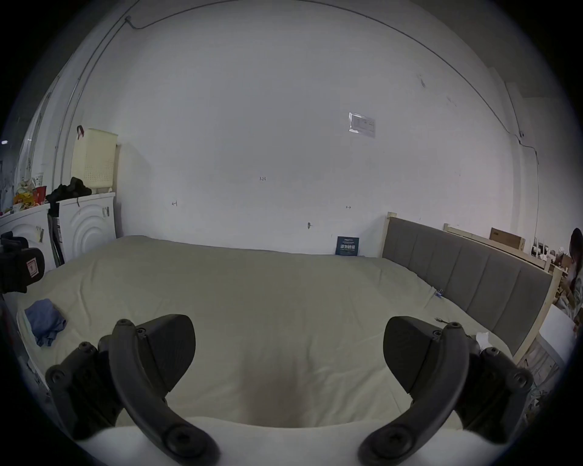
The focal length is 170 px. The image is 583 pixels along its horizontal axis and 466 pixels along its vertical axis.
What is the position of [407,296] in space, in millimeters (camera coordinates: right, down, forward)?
(497, 271, 597)

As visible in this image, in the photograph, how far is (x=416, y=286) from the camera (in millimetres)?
658

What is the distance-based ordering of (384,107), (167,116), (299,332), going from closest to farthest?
1. (299,332)
2. (167,116)
3. (384,107)

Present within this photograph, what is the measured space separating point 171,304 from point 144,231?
105.3 centimetres

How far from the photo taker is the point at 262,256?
100.4cm

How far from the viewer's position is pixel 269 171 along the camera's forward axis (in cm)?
107.4

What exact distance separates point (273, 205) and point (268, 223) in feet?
0.413

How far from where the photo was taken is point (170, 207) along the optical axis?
1057 mm

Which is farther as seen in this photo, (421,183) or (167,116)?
(421,183)

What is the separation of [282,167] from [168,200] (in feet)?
2.838

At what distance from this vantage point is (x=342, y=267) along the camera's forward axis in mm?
931

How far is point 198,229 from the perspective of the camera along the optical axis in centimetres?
111.0

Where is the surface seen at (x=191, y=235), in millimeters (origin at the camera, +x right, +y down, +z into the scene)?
(-725, 15, 1115)

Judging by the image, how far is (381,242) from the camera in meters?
1.212

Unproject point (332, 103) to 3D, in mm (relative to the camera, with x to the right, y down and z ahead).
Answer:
(292, -936, 988)

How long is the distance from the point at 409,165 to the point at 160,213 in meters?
2.005

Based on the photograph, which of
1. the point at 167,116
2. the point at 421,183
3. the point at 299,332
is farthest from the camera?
the point at 421,183

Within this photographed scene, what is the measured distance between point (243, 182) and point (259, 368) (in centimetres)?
102.6

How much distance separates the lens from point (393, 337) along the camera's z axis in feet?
0.242

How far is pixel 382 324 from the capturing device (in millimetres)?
463

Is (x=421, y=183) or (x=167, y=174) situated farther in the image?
(x=421, y=183)

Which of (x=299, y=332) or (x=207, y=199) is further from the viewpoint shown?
(x=207, y=199)

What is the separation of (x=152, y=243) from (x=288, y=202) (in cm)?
99.1
